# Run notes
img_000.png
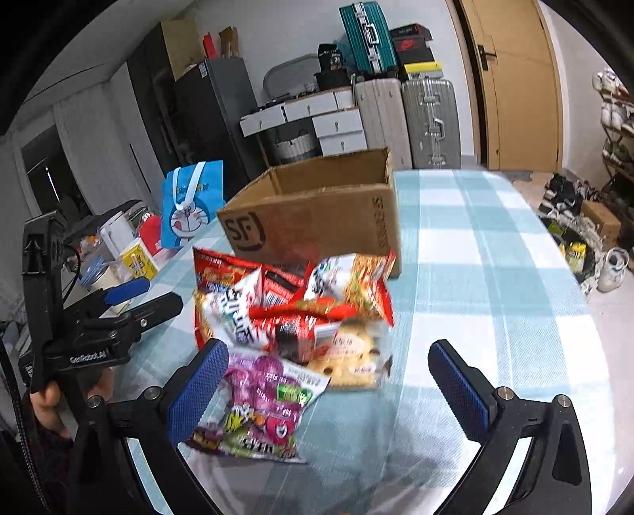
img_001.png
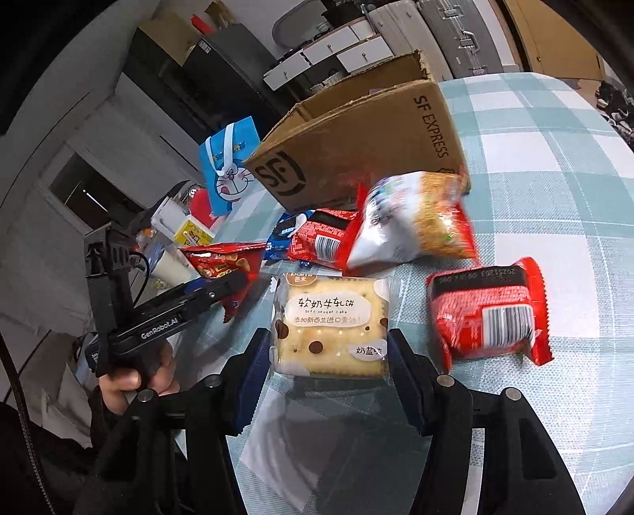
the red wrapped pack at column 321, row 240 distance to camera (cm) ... 21.9
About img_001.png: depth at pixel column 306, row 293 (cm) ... 13.2
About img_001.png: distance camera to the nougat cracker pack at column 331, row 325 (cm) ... 12.5
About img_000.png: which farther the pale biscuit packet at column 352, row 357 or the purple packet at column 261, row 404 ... pale biscuit packet
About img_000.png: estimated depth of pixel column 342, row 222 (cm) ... 24.5
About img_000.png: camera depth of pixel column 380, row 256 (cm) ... 25.9
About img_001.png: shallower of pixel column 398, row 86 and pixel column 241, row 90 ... pixel column 398, row 86
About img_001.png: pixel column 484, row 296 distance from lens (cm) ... 11.2
